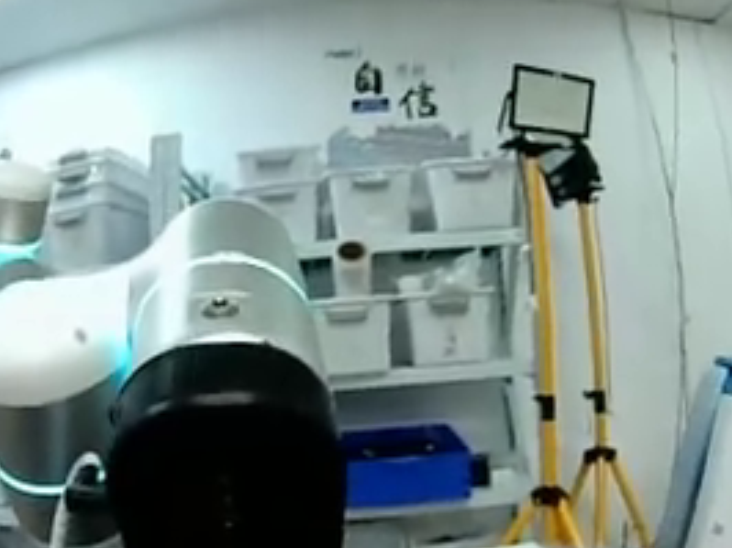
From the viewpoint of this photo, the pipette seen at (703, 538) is 0.19 m away.
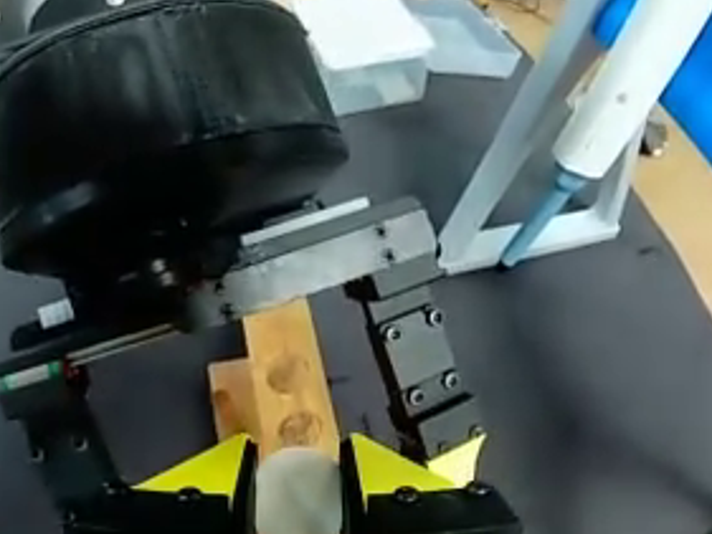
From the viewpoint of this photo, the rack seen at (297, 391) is 0.25 m away.
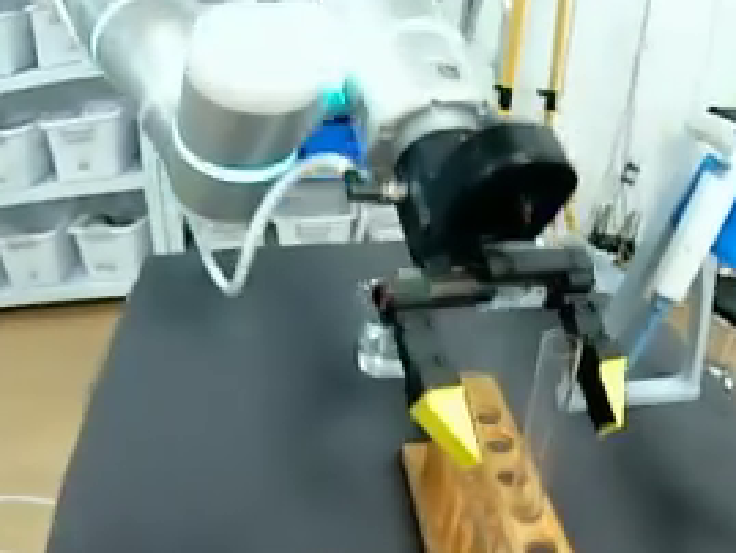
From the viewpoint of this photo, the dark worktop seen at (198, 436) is 0.49 m away.
